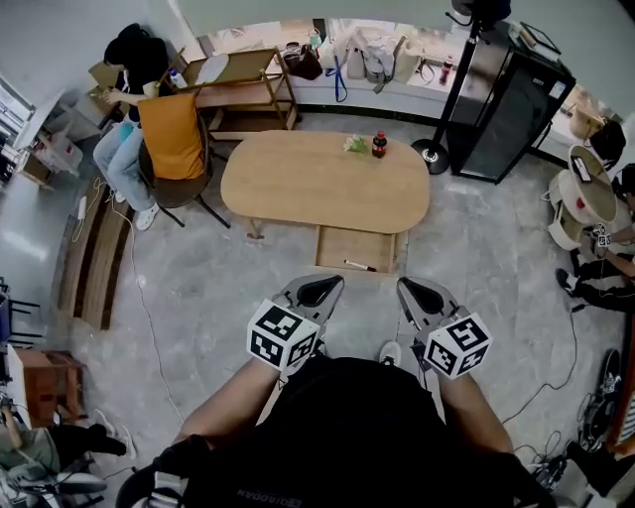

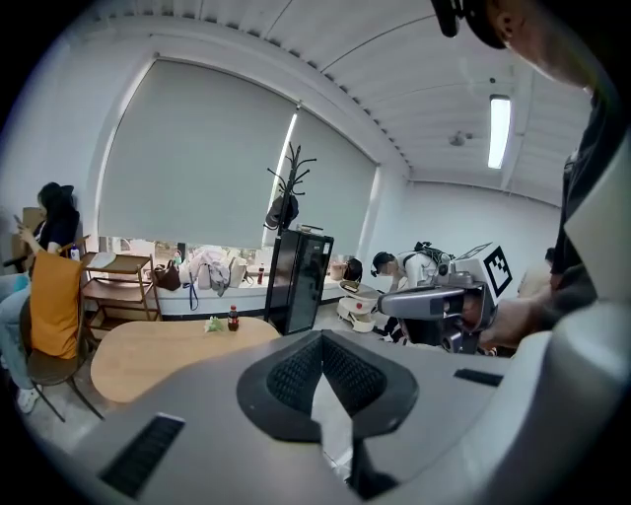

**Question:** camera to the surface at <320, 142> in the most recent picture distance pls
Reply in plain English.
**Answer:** It's 1.68 m away.

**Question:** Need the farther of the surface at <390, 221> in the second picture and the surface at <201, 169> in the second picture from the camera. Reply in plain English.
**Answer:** The surface at <390, 221> in the second picture is further away.

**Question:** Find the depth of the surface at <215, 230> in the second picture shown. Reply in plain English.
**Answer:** Roughly 1.29 m.

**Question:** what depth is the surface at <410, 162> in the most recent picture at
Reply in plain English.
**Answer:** 2.41 m or so.

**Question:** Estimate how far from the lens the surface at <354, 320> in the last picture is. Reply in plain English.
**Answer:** 1.73 m, roughly.

